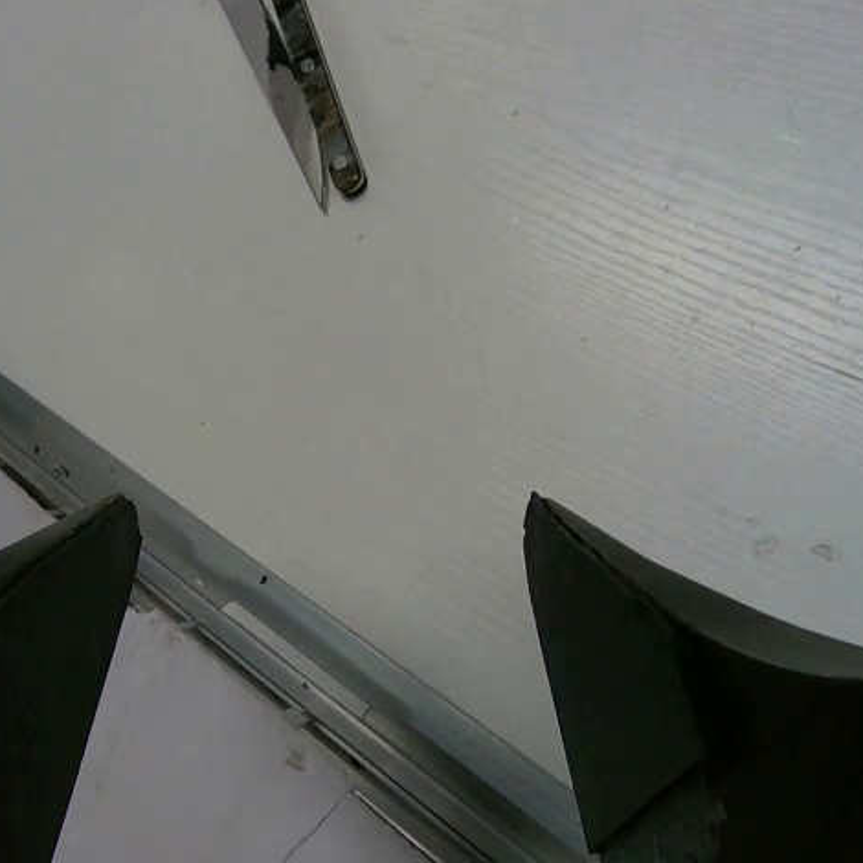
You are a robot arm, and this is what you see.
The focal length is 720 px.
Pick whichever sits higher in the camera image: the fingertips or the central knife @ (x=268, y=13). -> The central knife @ (x=268, y=13) is higher in the camera image.
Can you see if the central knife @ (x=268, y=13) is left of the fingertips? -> yes
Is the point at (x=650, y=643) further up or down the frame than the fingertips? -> In the frame, the point at (x=650, y=643) appears further down.
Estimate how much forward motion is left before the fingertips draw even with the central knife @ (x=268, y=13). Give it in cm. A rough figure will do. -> 25 centimetres or so.
